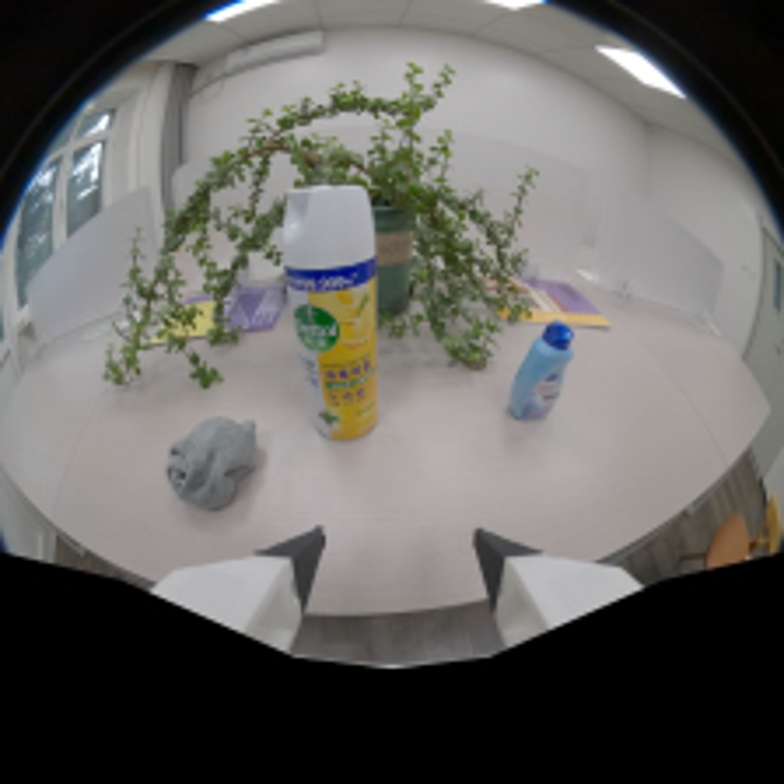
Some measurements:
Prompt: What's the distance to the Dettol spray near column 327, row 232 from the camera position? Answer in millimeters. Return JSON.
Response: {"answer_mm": 159}

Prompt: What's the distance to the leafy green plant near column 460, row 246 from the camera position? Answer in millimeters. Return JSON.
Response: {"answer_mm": 400}

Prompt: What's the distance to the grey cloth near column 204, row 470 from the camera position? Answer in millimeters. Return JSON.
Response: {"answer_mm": 203}

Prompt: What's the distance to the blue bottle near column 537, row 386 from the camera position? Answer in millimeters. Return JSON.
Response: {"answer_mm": 271}

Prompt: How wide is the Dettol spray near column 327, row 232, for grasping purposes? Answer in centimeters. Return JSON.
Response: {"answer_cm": 5.6}

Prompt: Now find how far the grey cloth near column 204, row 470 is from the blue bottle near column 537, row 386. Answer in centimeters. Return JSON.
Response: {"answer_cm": 30.2}

